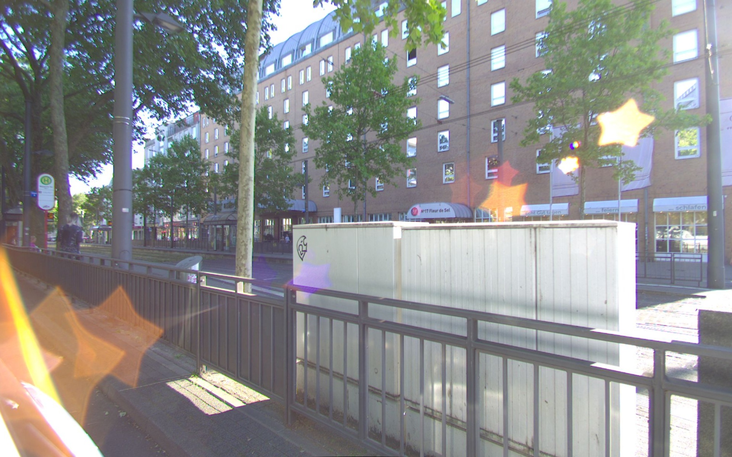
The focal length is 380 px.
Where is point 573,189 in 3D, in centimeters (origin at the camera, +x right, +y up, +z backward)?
(1202, 206, -2142)

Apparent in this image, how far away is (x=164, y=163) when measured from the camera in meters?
39.0

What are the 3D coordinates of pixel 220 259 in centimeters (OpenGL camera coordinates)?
(-1012, -225, -2743)

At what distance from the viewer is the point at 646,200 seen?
75.4 feet

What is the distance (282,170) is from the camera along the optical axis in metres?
31.4

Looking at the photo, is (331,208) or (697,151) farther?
(331,208)

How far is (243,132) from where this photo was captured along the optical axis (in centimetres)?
421

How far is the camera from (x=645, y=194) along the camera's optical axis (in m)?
23.0

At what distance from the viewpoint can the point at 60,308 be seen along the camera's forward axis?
23.6 feet

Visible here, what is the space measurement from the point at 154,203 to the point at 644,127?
4659cm

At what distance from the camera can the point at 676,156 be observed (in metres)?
22.2

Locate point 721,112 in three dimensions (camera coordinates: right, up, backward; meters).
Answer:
(10.94, 3.38, -11.53)

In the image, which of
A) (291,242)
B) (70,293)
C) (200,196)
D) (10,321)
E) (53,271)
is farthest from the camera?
(200,196)

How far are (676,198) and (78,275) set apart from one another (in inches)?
1099

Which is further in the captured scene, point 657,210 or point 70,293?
point 657,210

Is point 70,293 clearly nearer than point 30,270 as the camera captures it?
Yes

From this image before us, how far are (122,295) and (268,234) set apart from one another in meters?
46.8

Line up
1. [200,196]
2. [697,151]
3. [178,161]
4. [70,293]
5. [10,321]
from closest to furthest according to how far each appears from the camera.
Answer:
[10,321] → [70,293] → [697,151] → [178,161] → [200,196]

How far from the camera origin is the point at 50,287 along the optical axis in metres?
8.85

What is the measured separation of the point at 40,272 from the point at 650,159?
24.8 m

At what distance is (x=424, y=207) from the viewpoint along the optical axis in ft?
100

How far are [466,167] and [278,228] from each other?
2710 cm

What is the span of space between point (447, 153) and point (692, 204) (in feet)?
54.3
